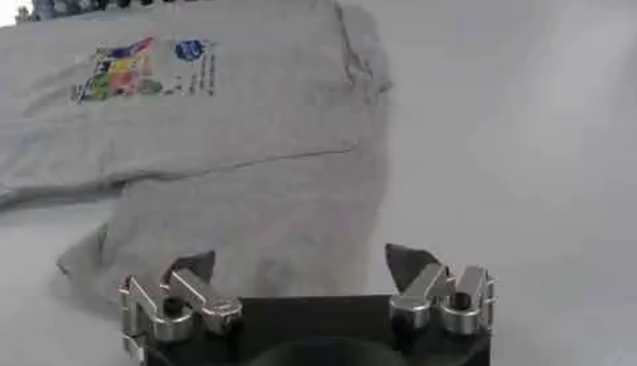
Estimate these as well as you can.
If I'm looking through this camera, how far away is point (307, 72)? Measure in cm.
44.2
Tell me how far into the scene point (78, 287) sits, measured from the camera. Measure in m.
0.255
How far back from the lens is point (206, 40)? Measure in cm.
51.4
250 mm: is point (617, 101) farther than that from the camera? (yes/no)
yes
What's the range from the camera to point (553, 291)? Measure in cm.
24.7
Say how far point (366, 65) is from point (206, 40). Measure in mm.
203
